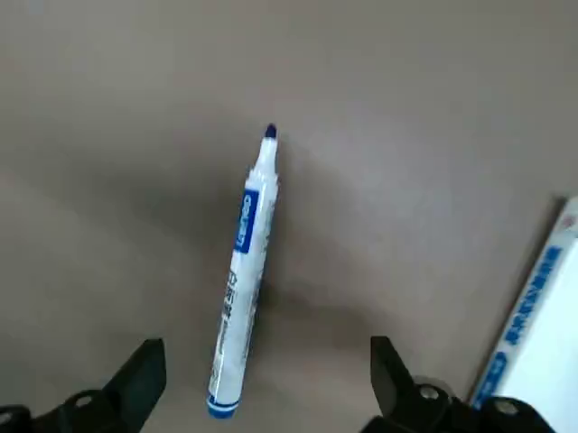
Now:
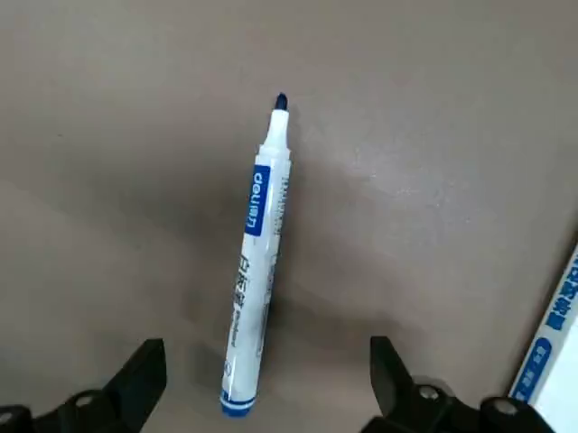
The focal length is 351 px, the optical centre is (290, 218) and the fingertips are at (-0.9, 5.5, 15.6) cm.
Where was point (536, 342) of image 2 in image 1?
[495, 354]
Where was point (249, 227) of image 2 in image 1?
[238, 245]
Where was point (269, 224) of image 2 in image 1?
[256, 243]
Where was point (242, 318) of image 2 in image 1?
[229, 328]
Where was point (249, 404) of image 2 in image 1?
[234, 406]
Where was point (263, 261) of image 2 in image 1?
[249, 277]
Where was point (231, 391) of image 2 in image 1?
[217, 395]
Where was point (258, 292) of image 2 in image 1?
[245, 305]
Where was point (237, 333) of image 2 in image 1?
[224, 341]
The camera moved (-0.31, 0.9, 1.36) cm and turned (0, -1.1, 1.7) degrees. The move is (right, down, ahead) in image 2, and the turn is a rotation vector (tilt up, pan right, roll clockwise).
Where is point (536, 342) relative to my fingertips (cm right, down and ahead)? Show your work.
Match in image 1: (495, 354)
Lens distortion: small
With the camera's turn undone = (495, 354) rotated by (0, 1.1, -1.7) degrees = (508, 349)
Disparity in x = 508 - 536 = -28 px
Pixels from centre = 508 - 290 = 218 px
Depth = (focal length · move right - pixels from centre · move ahead) / disparity = (351 · (-0.31) - 218 · 1.36) / (-28) = (-108.81 - 296.48) / (-28) = -405.29 / (-28) = 14.5 cm
Right of the camera ≈ 10.3 cm
Down from the camera ≈ 5.2 cm
From the fingertips = (right, down, depth) - fingertips = (10.3, 5.2, 14.5) - (-0.9, 5.5, 15.6) = (11.2, -0.3, -1.1) cm
Between the fingers? no
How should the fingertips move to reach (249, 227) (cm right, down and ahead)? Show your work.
Match in image 1: (238, 245)
Lens distortion: small
With the camera's turn undone = (238, 245) rotated by (0, 1.1, -1.7) degrees = (246, 246)
Disparity in y = 246 - 227 = 19 px
Pixels from centre = 246 - 218 = 28 px
Depth = (focal length · move down - pixels from centre · move ahead) / disparity = (351 · 0.9 - 28 · 1.36) / 19 = (315.9 - 38.08) / 19 = 277.82 / 19 = 14.6 cm
Right of the camera = (x - centre x) · depth / focal length = (249 - 290) · 14.6 / 351 = -1.7 cm
Down from the camera = (y - centre y) · depth / focal length = (227 - 218) · 14.6 / 351 = 0.4 cm
From the fingertips = (right, down, depth) - fingertips = (-1.7, 0.4, 14.6) - (-0.9, 5.5, 15.6) = (-0.8, -5.1, -1.0) cm
Between the fingers? no
